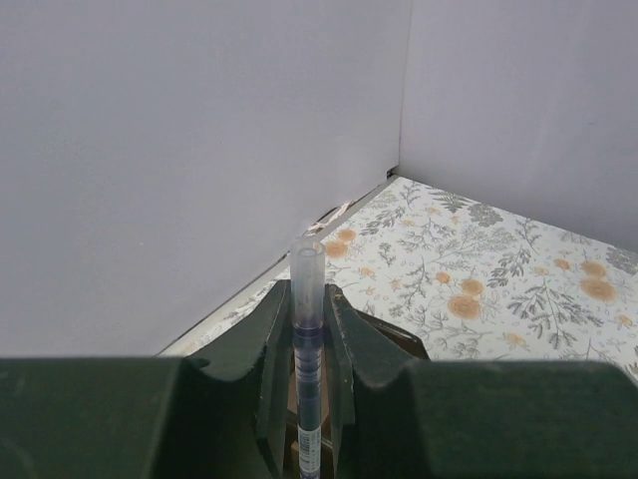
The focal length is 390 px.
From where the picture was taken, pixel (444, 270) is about 21.6 in away.
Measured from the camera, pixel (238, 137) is 18.8 in away.
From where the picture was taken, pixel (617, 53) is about 19.7 in away.
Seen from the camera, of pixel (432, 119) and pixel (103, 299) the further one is pixel (432, 119).
